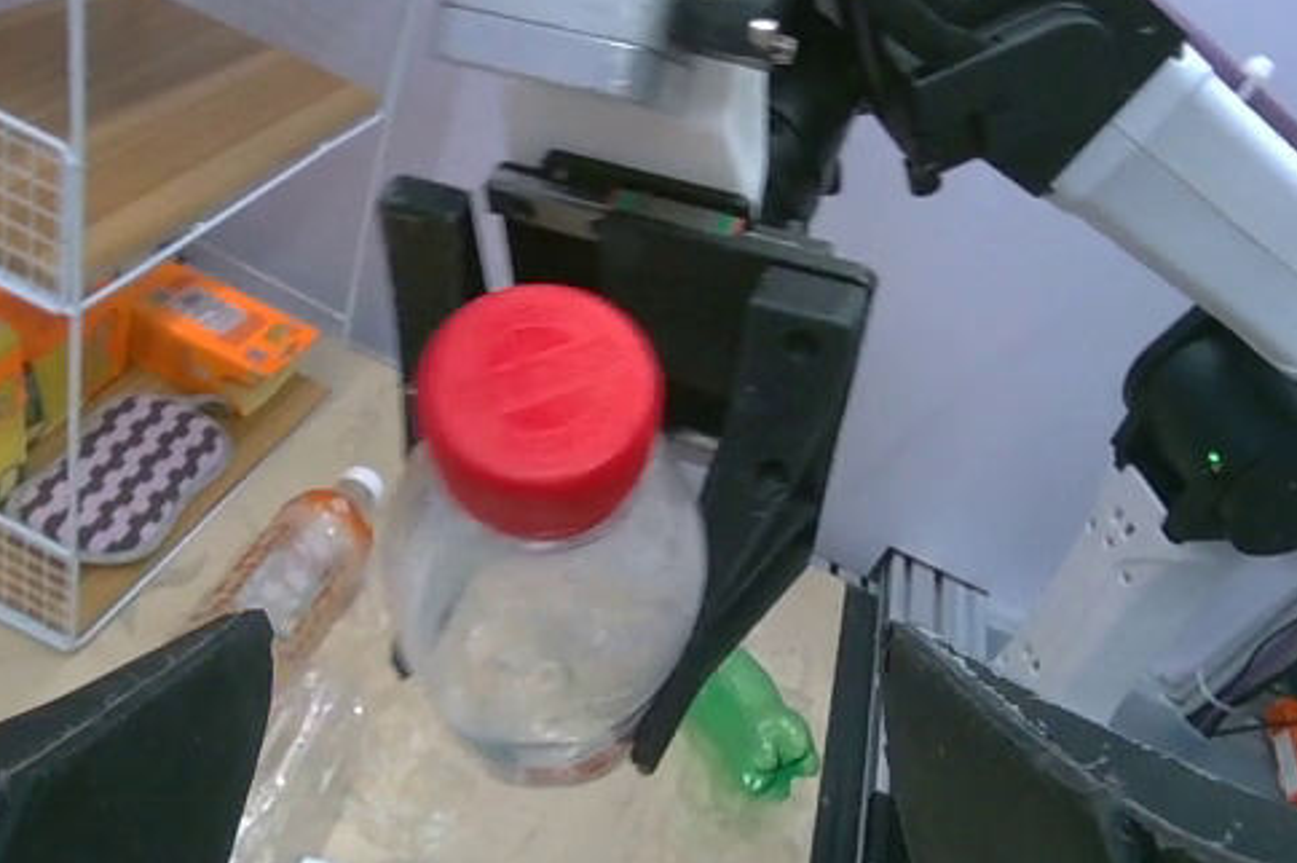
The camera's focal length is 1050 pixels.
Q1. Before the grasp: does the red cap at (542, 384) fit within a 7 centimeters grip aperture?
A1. Yep

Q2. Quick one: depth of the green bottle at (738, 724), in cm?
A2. Approx. 66.7 centimeters

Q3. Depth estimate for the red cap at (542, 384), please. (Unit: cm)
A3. Approx. 13.7 centimeters

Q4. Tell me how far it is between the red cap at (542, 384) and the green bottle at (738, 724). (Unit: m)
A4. Approx. 0.564 meters

